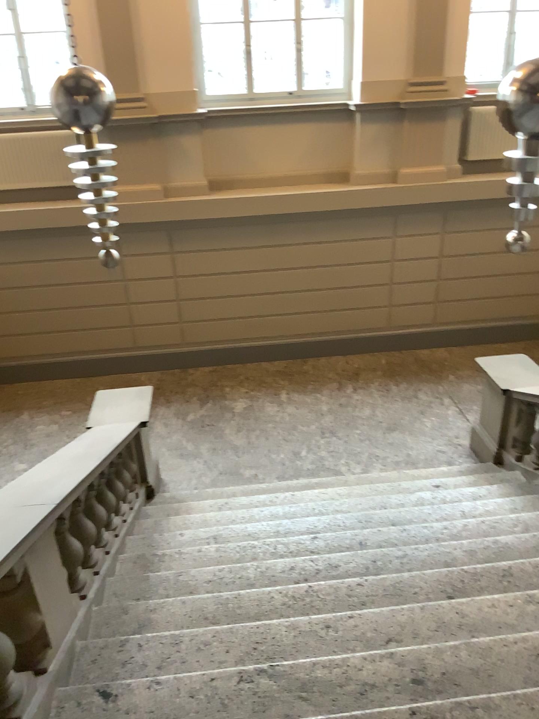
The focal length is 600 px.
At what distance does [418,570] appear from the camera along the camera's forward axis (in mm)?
3303

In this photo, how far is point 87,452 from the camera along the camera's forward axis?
353 cm

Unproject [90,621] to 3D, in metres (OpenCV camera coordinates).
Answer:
(-0.90, 1.35, 3.00)

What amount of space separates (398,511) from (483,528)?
25.5 inches

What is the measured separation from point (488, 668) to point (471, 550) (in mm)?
1185

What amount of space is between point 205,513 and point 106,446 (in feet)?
3.91

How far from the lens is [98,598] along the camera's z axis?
3.26m

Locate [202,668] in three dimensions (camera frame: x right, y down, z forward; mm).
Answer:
(-276, 1322, 2492)

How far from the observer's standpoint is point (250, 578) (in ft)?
11.1

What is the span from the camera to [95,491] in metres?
3.50

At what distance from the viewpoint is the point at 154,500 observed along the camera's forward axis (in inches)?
194

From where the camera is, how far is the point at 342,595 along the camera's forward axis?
3.07m

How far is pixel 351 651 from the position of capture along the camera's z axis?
2541 millimetres

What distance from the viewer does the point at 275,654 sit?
8.41ft

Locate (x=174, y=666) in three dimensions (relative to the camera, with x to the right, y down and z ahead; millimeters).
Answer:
(-399, 1329, 2527)
